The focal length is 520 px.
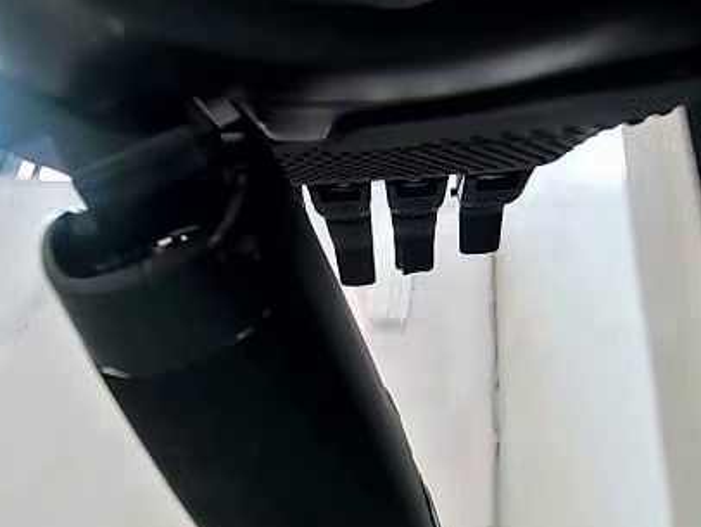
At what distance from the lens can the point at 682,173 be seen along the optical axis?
0.972 ft

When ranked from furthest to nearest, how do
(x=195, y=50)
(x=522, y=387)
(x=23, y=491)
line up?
(x=23, y=491)
(x=522, y=387)
(x=195, y=50)

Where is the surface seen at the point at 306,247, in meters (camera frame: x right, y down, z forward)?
(-0.005, -0.002, 0.062)

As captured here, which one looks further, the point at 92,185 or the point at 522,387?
the point at 522,387

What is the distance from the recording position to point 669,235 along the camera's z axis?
27.9 cm

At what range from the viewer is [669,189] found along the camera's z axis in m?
0.293

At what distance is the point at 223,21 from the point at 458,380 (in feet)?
2.452

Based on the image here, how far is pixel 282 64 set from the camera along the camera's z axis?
0.049 m

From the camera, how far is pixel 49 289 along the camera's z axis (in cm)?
82.2

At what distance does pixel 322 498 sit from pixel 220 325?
0.084 ft

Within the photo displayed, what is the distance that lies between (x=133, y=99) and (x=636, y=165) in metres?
0.314

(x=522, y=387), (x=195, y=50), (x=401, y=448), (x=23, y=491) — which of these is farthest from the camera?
(x=23, y=491)

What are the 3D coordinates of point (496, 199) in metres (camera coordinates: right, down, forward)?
(0.040, -0.017, 0.145)

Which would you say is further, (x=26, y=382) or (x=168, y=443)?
(x=26, y=382)

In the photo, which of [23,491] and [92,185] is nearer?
[92,185]

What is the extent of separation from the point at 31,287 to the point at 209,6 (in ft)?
3.024

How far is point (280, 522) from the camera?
0.062 metres

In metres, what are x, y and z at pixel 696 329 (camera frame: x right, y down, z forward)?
(0.167, 0.032, 0.252)

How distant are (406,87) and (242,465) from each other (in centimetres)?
4.5

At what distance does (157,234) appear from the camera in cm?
5.4

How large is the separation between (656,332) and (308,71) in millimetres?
259

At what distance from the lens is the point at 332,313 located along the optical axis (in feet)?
0.206

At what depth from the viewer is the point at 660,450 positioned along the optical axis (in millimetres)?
227
